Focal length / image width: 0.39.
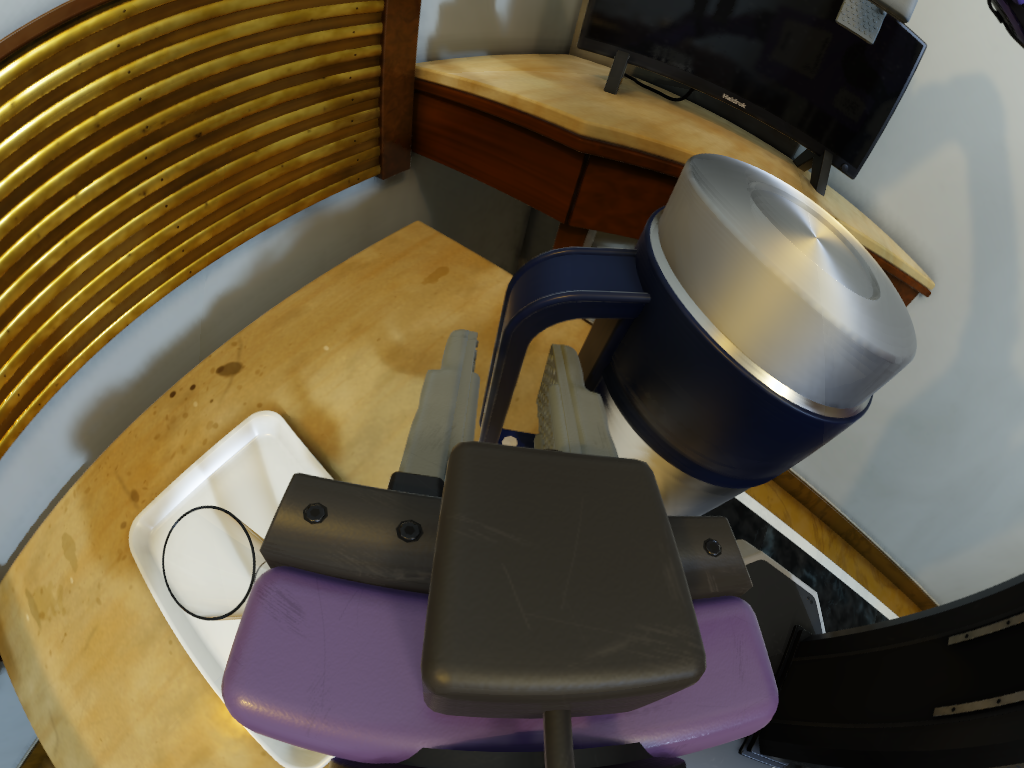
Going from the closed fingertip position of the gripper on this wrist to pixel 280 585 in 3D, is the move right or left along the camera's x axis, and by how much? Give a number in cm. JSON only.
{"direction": "left", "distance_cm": 3.5}

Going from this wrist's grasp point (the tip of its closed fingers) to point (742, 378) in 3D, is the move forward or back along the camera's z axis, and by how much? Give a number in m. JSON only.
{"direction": "back", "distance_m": 0.063}

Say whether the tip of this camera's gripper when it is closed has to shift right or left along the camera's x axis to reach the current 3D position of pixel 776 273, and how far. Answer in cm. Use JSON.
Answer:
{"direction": "right", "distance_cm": 6.4}

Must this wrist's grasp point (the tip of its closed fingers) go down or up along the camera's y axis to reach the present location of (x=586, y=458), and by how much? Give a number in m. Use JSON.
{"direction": "down", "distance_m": 0.018}

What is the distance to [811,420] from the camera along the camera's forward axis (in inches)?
3.61

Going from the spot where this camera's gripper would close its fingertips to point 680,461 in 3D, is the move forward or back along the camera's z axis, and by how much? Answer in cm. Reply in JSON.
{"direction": "back", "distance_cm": 2.8}

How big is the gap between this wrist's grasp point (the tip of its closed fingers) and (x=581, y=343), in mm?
310

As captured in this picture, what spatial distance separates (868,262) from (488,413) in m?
0.173

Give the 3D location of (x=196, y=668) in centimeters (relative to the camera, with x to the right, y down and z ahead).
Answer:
(-26.2, 23.6, 19.5)

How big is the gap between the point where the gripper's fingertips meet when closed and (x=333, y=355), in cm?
29.8

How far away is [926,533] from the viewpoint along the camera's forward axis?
63.5 centimetres

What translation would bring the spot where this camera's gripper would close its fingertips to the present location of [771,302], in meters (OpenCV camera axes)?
(0.064, -0.013, -0.077)

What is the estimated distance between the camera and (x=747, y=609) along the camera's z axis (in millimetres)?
59

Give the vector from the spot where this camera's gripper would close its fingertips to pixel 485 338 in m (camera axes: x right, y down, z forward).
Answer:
(-0.028, -0.043, 0.277)

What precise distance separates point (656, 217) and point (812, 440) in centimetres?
9.4

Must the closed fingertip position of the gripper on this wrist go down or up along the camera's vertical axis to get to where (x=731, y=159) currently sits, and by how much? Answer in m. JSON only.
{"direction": "up", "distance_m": 0.081}

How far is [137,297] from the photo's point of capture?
0.268 m

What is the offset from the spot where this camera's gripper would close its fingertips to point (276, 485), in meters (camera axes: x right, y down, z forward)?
(-0.206, 0.096, 0.143)

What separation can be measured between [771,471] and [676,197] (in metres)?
0.099

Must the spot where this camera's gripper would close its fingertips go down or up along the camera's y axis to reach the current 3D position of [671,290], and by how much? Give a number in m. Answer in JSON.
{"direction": "up", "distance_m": 0.020}
